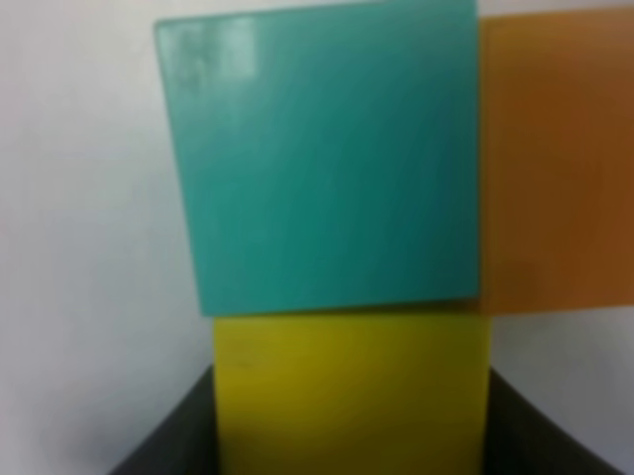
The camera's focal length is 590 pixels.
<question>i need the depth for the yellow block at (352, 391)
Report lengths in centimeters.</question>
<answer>That's 9.5 cm.</answer>
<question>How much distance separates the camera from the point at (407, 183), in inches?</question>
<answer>Its depth is about 3.3 in.</answer>
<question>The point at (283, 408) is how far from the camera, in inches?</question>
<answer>3.8 in, roughly.</answer>
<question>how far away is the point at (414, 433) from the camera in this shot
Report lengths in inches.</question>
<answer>Its depth is about 3.8 in.</answer>
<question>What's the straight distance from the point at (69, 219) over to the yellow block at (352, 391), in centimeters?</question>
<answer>That's roughly 6.0 cm.</answer>
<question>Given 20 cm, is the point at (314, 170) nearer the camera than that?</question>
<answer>yes</answer>
